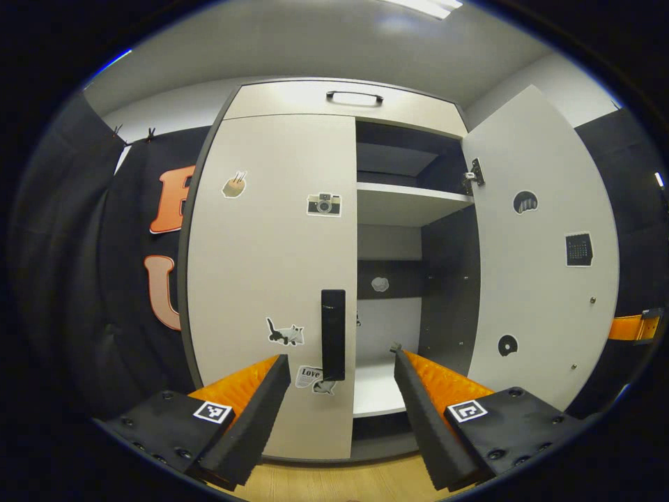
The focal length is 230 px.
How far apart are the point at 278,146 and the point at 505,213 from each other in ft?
1.322

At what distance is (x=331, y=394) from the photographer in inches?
11.16

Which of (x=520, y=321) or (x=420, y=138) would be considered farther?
(x=420, y=138)

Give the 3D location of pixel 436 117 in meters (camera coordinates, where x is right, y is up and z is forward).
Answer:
(0.221, 0.334, 0.369)

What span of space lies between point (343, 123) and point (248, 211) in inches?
9.68

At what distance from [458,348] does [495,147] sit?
474 millimetres

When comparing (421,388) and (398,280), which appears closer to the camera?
(421,388)

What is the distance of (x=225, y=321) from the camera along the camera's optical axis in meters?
0.284

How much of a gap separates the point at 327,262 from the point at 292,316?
0.099 meters

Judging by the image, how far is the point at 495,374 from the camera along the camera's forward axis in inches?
9.99

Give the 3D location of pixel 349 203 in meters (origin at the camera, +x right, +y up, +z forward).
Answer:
(0.022, 0.080, 0.321)

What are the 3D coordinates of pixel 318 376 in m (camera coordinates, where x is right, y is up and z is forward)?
(-0.025, -0.214, 0.286)

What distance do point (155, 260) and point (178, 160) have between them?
51.1 cm

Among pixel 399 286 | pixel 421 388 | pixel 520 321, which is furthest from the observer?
pixel 399 286

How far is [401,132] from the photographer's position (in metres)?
0.400

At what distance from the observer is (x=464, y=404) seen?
0.207ft

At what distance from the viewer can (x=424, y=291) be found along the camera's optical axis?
2.025ft

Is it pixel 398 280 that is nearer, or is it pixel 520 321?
pixel 520 321

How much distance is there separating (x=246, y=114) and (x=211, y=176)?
16.7cm

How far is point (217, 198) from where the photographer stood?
306 mm

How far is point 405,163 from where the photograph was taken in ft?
1.834

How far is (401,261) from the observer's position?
2.097 feet

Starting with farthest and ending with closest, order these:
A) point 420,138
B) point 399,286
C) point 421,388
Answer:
point 399,286, point 420,138, point 421,388
